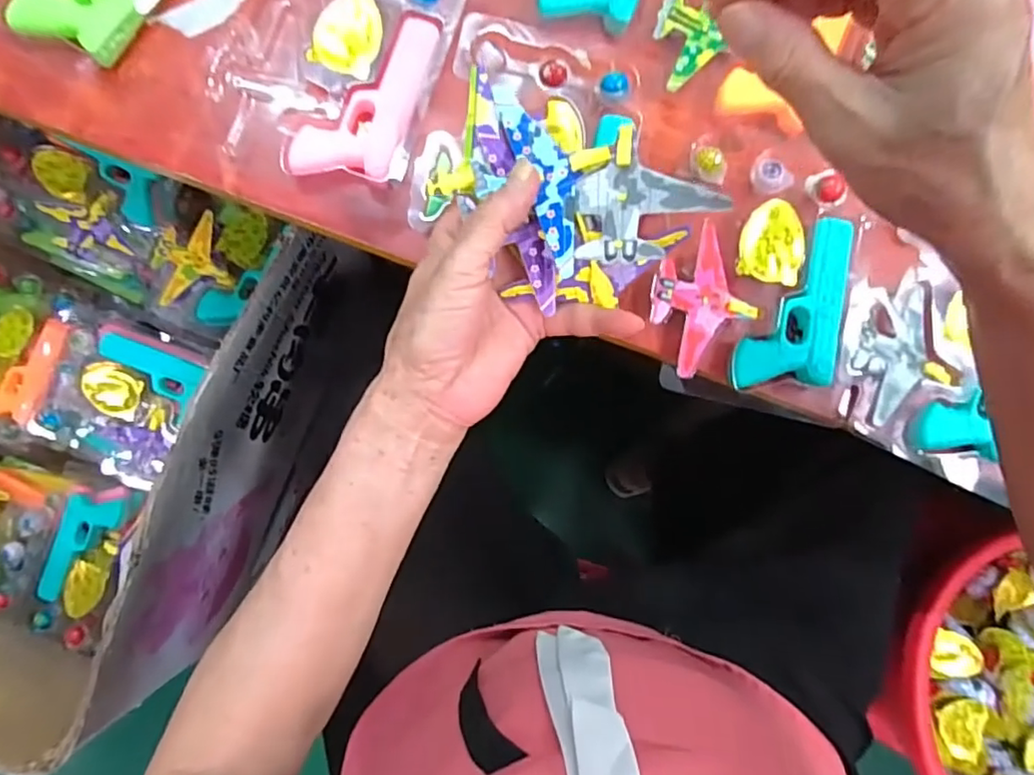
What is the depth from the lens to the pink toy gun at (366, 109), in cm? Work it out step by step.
Edges: (439, 22), (296, 176)
Physical span across the view ≈ 13.1 cm
Span in pixels = √((439 − 296)² + (176 − 22)²) = 210 px
Focal length ≈ 590 px
Depth = focal length × physical span ÷ span in pixels = 590 × 13.1 ÷ 210 = 36.8 cm
